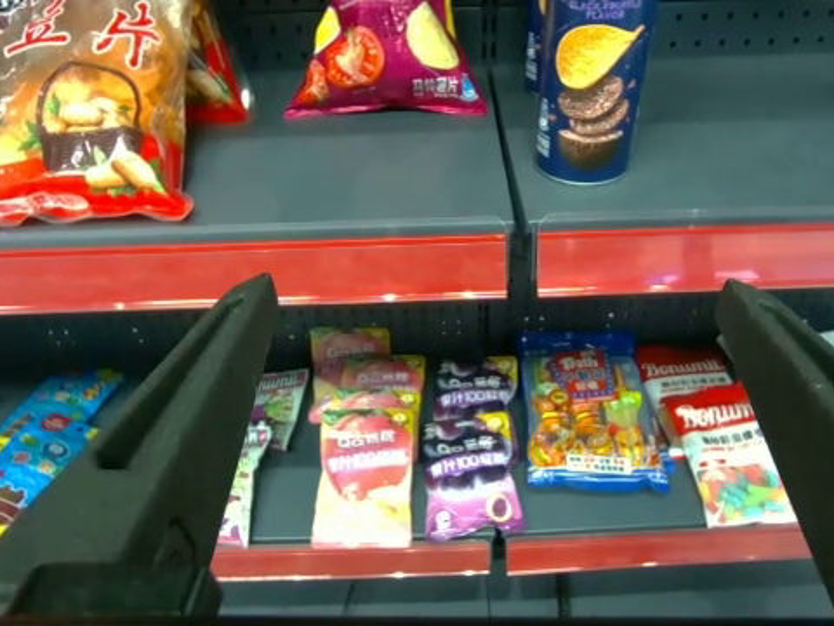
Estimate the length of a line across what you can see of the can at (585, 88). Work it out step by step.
Actual size ≈ 6.3 cm
Edges: (540, 83), (640, 95)
Size in pixels = √((640 − 540)² + (95 − 83)²) = 101 px
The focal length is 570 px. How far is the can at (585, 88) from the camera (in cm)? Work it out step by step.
Distance from the camera = focal length × actual size / size in pixels = 570 × 6.3 / 101 = 35.6 cm
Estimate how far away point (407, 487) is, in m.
0.651
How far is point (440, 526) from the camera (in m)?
0.628
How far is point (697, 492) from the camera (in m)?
0.664
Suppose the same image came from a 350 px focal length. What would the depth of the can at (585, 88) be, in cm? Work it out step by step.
Distance from the camera = focal length × actual size / size in pixels = 350 × 6.3 / 101 = 21.8 cm
